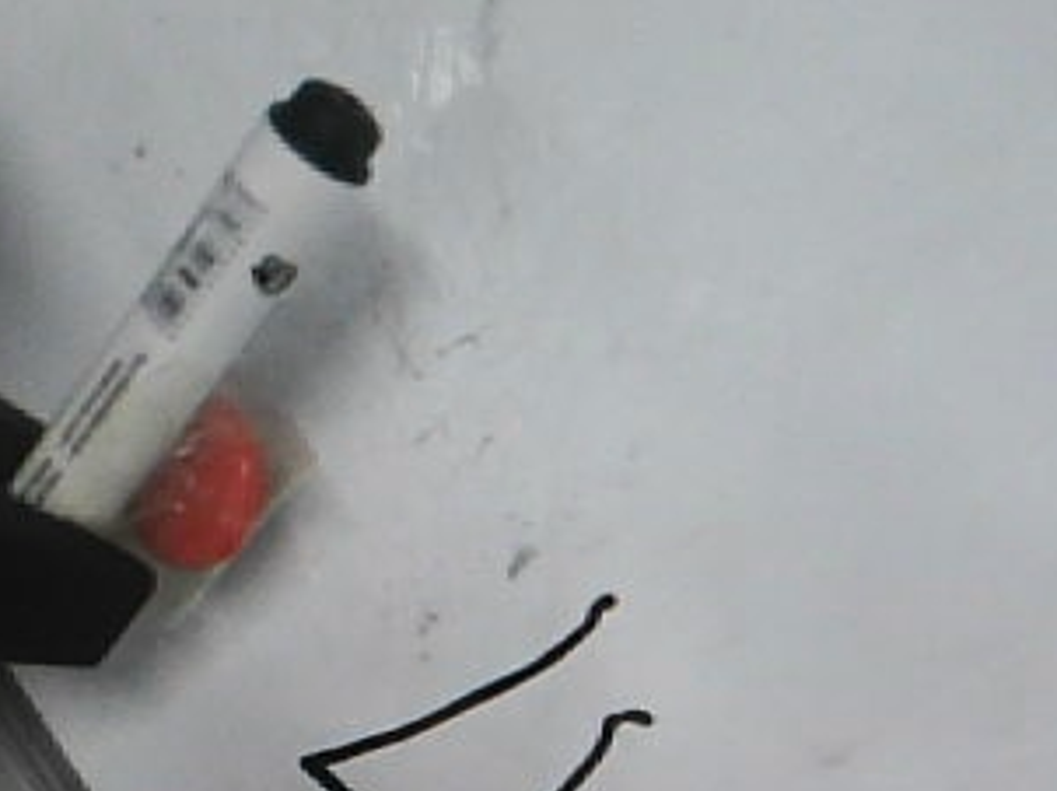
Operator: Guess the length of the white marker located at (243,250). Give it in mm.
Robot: Looks like 73 mm.
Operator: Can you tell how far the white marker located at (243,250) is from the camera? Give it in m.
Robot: The camera is 0.240 m from the white marker located at (243,250).
